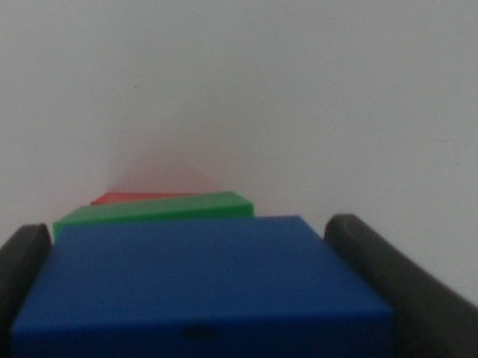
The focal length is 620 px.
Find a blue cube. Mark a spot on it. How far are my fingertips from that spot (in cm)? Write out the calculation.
Where the fingertips would meet: pixel (196, 272), depth: about 11.9 cm
Blue cube: pixel (228, 287), depth: about 10.2 cm
Forward = object depth - fingertip depth = 10.2 - 11.9 = -1.7 cm
Right of the fingertips: about 0.5 cm
Down from the fingertips: about -0.2 cm
Distance = sqrt(forward^2 + right^2 + down^2) = sqrt((-1.7)^2 + 0.5^2 + (-0.2)^2) = 1.8 cm
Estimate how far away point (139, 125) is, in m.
0.251
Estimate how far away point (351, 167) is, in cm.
25.5
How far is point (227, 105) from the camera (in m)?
0.254
